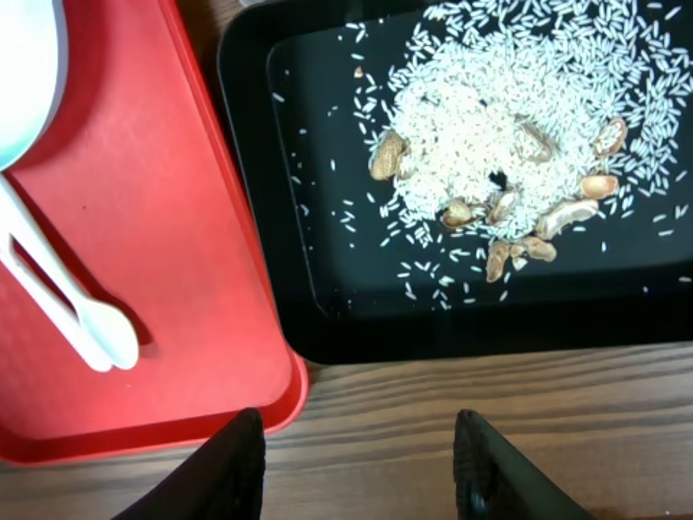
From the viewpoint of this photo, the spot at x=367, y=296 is 287 mm away.
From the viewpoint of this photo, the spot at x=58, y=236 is 312 mm away.
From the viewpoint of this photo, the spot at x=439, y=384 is 302 mm away.
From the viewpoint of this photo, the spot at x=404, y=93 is 241 mm away.
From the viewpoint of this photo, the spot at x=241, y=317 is 309 mm away.
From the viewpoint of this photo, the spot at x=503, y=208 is 250 mm away.
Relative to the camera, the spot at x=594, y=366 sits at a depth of 279 mm.
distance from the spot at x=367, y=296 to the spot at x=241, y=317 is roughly 85 mm
